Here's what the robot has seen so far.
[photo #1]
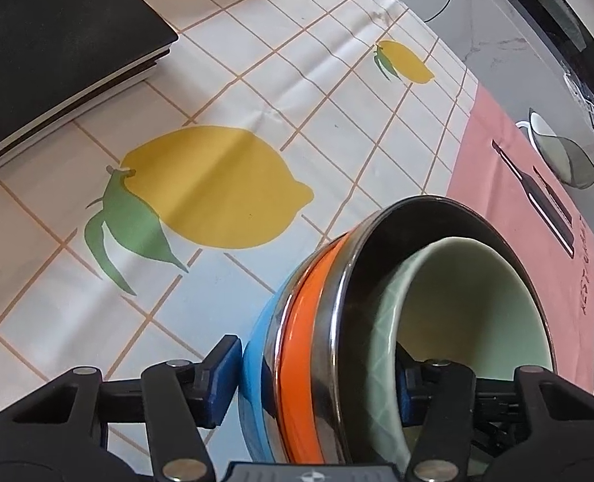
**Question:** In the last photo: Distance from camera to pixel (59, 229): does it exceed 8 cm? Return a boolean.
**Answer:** True

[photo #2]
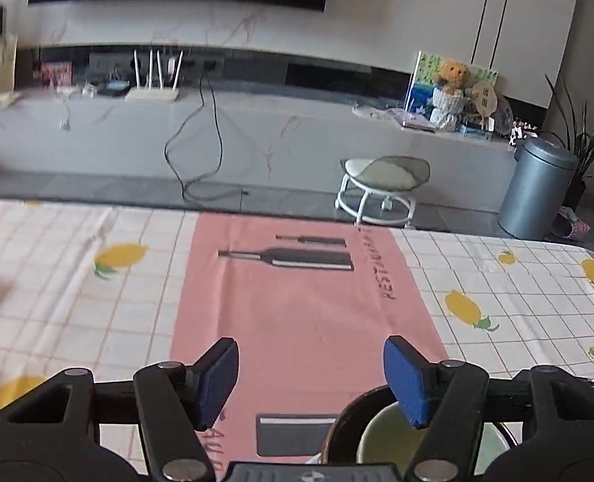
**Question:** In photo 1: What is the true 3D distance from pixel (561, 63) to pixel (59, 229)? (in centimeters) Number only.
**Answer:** 171.1

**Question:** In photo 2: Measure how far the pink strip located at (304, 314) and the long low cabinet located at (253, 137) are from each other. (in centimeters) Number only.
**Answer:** 114.7

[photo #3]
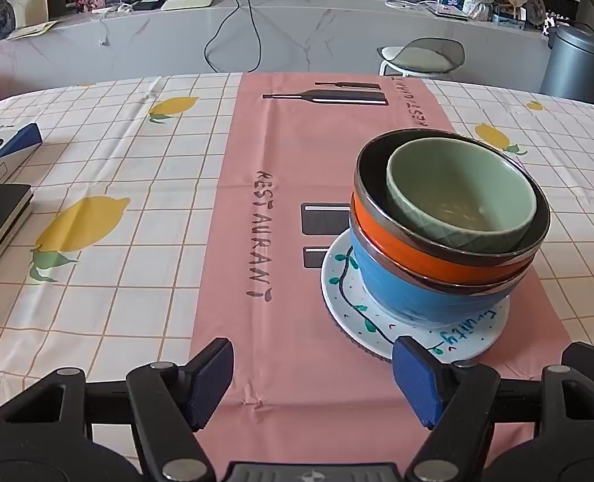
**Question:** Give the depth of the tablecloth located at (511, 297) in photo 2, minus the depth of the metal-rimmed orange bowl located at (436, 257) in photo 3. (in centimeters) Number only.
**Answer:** 32.7

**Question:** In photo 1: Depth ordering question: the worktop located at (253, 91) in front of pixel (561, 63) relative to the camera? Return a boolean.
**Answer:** True

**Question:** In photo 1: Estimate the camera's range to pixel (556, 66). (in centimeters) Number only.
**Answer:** 123.0

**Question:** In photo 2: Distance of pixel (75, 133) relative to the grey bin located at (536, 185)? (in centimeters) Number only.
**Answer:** 176.4

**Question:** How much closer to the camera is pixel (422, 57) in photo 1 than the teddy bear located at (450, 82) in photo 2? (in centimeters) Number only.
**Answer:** 119.6

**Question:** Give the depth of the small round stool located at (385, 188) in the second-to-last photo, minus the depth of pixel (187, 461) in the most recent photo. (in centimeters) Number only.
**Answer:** 130.4

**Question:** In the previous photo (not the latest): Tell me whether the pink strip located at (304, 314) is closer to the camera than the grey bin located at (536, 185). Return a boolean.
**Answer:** True

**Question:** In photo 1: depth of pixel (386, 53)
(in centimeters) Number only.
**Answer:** 34.7

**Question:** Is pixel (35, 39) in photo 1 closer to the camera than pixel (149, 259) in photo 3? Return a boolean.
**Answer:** True

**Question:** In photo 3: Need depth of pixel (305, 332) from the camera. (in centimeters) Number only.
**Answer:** 29.4

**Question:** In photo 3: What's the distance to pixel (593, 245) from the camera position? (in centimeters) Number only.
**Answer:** 36.8

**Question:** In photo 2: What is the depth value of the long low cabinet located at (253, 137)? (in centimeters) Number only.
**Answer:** 150.3

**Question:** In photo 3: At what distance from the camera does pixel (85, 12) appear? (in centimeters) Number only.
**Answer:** 149.5

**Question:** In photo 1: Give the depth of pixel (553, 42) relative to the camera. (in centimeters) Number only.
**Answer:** 128.7

